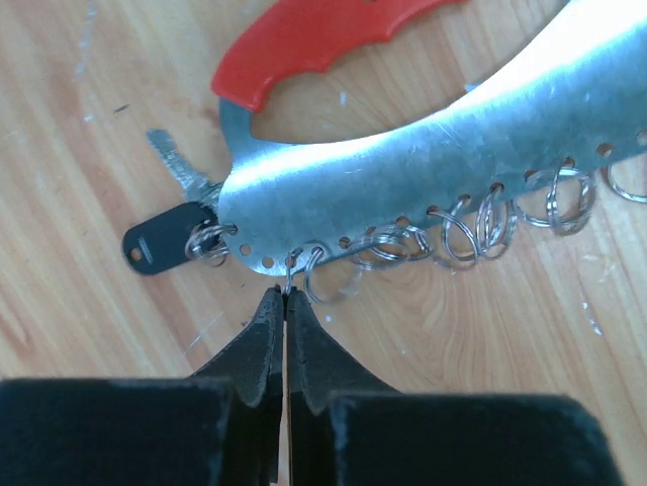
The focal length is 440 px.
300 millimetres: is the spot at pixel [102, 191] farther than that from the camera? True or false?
False.
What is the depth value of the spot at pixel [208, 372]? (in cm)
8.1
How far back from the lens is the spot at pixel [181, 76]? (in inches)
6.4
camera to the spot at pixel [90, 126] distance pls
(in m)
0.175
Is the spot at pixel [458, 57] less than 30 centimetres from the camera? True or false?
True.
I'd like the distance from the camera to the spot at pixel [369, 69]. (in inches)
5.8
